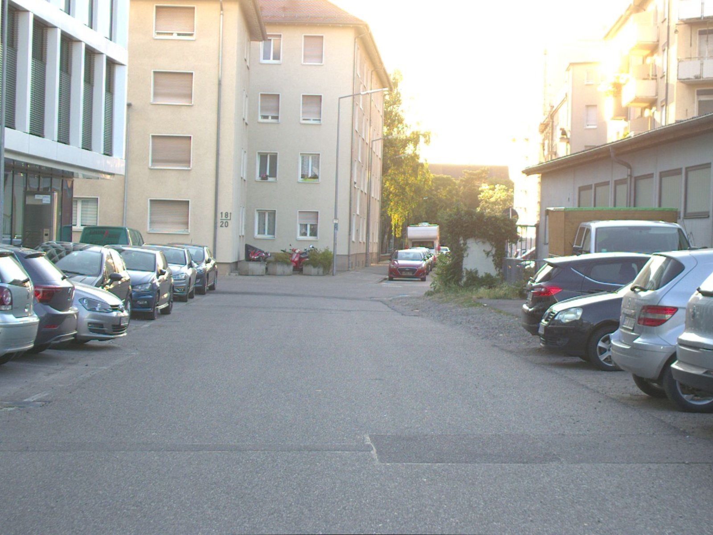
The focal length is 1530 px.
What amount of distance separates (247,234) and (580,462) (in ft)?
185

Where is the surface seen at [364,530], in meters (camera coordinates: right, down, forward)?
(0.04, 1.41, 8.25)

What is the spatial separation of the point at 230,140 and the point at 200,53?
12.9 ft

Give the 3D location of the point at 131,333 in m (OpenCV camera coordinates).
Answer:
(-3.27, 0.95, 22.21)

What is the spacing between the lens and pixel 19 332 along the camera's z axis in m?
17.0

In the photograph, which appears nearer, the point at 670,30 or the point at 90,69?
the point at 90,69

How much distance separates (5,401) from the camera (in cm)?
1470

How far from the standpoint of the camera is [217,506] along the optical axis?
29.4ft

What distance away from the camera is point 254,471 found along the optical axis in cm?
1032

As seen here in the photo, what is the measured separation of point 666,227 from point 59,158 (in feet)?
63.7

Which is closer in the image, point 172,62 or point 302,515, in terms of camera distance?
point 302,515

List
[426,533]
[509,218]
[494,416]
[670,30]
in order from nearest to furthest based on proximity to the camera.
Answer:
[426,533], [494,416], [509,218], [670,30]

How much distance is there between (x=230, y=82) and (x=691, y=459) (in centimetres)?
5603

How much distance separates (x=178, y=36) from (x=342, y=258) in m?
14.2

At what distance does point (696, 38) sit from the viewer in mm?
71823

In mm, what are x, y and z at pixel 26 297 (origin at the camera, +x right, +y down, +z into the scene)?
(-3696, 335, 17120)

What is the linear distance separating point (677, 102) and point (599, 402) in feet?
211

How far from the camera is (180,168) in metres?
65.8

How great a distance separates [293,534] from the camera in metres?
8.09

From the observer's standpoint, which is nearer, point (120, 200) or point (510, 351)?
point (510, 351)

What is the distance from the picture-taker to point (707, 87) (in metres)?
71.4

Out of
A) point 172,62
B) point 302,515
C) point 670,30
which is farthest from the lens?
point 670,30

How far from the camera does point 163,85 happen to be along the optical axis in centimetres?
6565
